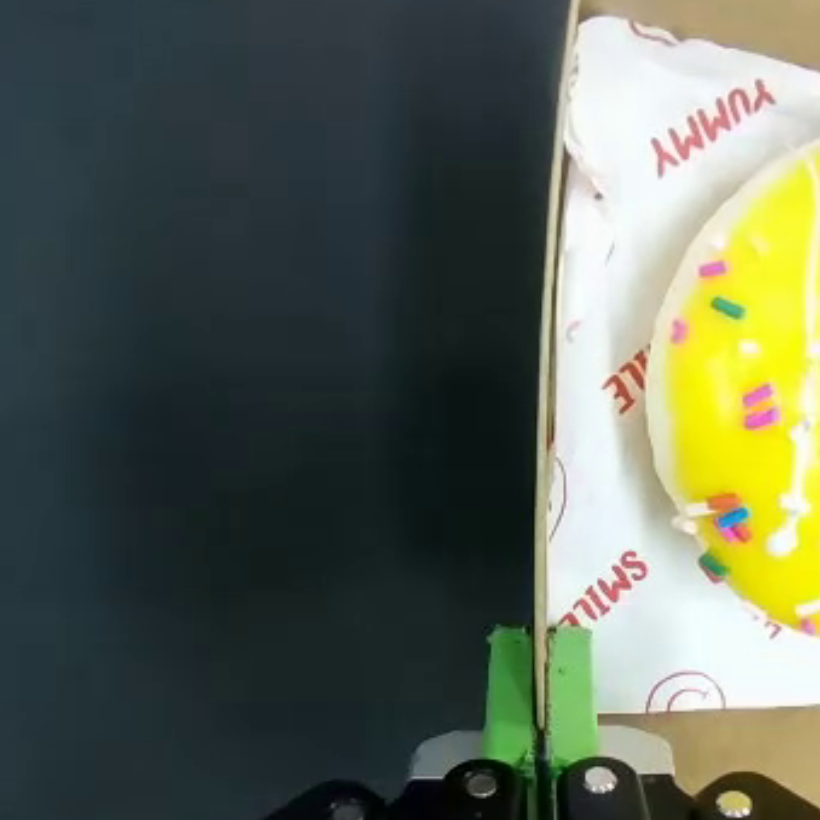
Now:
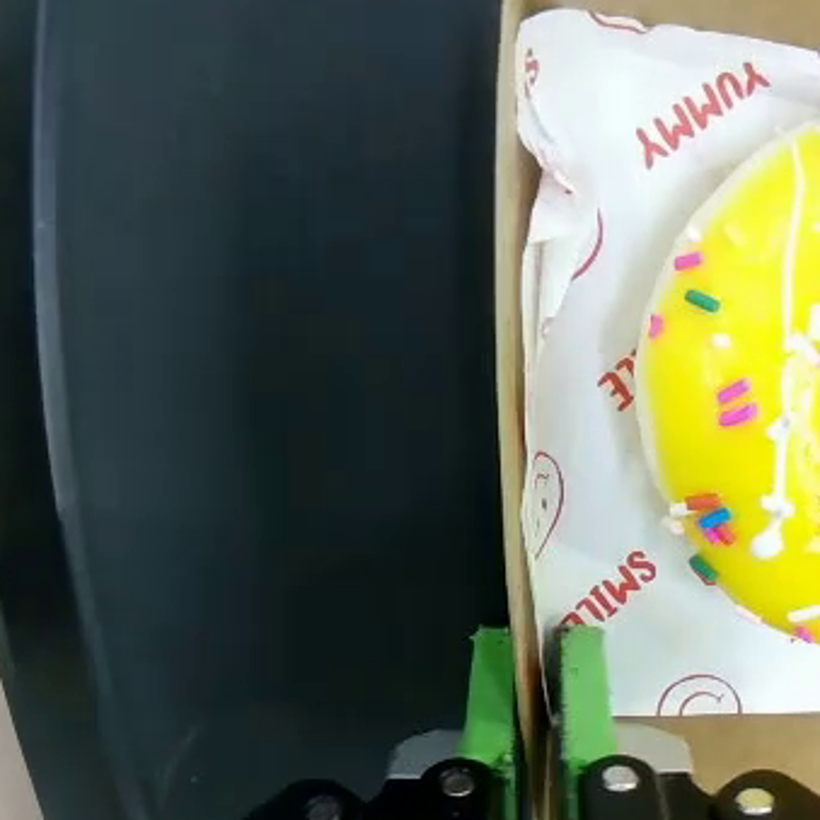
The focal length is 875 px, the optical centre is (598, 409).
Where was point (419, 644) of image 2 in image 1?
[66, 416]
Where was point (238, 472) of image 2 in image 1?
out of view
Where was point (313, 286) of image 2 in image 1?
out of view
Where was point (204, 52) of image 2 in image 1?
out of view
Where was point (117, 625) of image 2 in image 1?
out of view
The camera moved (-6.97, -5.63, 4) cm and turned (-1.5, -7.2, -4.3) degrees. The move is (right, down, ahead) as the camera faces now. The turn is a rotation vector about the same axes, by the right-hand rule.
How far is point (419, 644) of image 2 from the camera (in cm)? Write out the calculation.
Match in image 1: (66, 416)
Lens distortion: too large to triangulate
Estimated depth: about 15.8 cm
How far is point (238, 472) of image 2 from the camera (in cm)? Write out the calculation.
Match in image 1: out of view, so can't triangulate
Estimated depth: about 14.4 cm
